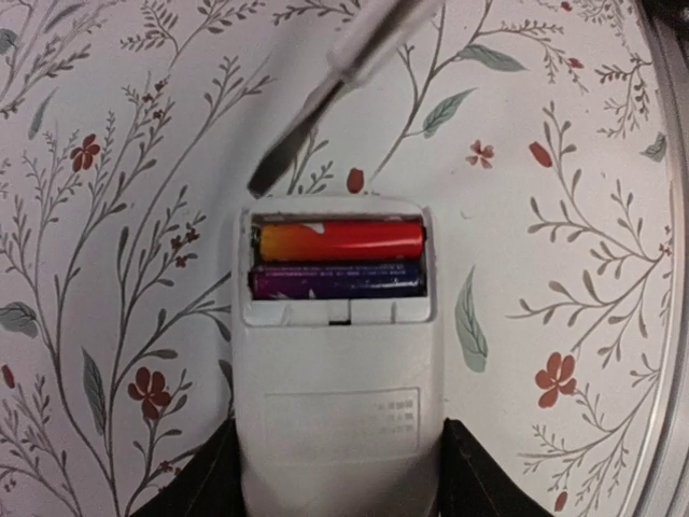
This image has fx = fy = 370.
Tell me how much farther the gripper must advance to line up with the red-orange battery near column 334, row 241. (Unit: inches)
Around 0.9 in to go.

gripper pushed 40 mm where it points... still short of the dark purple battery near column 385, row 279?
No.

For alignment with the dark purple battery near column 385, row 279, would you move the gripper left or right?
Right, that's it.

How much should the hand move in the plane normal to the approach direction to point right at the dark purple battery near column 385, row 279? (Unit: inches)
It's 0.4 in to the right and 1.6 in up.

